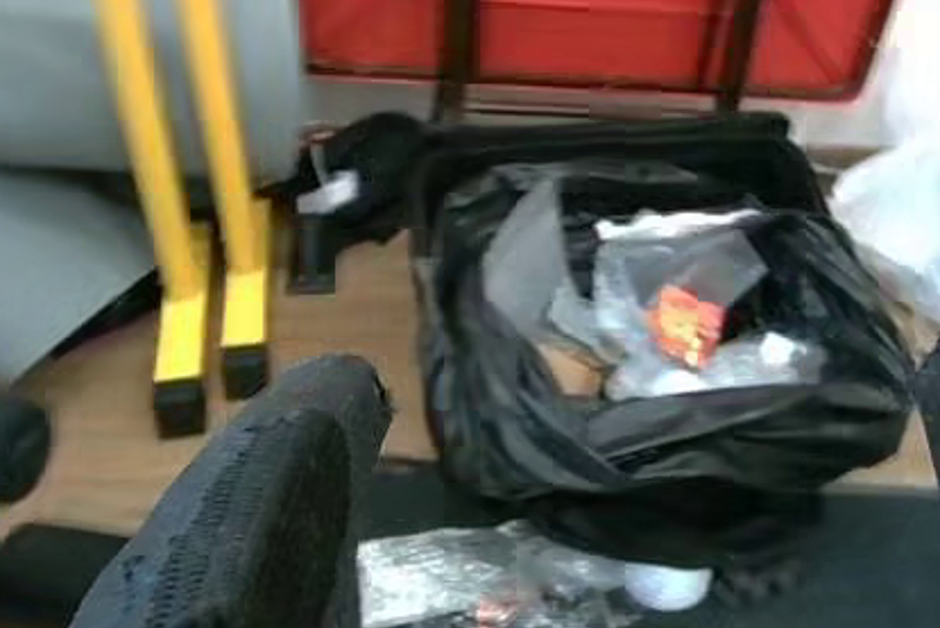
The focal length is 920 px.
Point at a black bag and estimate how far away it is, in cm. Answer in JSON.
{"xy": [712, 465], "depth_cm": 80.6}
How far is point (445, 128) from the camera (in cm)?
101.6
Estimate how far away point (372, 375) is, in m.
0.100
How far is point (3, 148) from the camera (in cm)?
96.7
